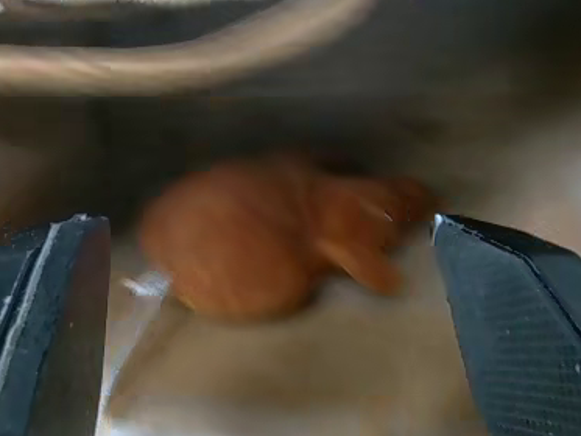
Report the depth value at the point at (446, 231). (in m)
0.105
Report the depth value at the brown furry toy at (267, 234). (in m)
0.193
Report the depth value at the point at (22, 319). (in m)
0.063
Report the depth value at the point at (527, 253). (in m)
0.082
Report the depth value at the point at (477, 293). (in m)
0.092
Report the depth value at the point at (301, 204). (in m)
0.197
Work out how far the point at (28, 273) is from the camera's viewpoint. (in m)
0.069
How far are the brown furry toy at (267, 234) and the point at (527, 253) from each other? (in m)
0.117
